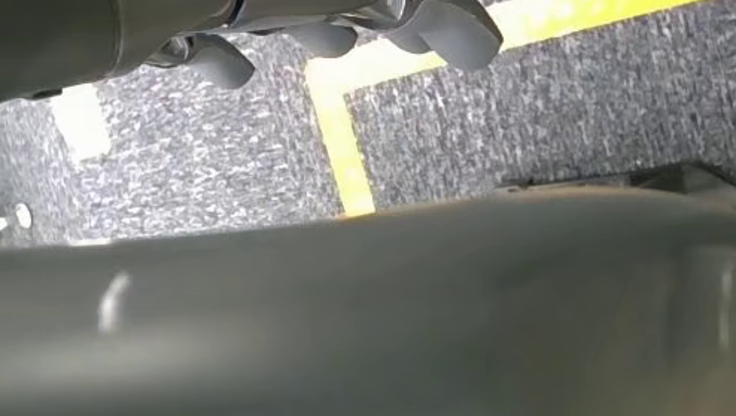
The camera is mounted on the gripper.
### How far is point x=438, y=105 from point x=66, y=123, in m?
0.511 m

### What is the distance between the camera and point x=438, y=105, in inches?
23.6 in

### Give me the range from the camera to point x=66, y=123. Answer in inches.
32.1 in

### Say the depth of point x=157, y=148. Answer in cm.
76.0 cm

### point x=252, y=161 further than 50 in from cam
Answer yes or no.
no

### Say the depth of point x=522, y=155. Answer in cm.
58.0 cm

